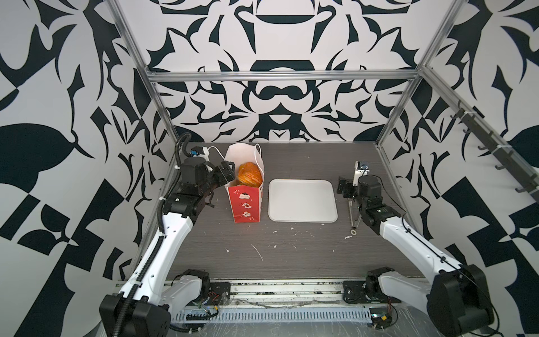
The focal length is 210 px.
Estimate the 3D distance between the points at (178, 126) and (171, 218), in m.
0.832
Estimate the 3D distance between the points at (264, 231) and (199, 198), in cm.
43.3
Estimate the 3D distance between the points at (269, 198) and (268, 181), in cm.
9.1
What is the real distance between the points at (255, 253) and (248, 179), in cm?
29.6
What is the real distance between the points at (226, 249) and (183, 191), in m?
0.400
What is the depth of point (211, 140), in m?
1.269
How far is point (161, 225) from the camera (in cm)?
48.0
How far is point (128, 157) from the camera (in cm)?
85.4
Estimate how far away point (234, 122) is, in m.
1.167
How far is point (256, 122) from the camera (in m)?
1.172
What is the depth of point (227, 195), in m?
0.752
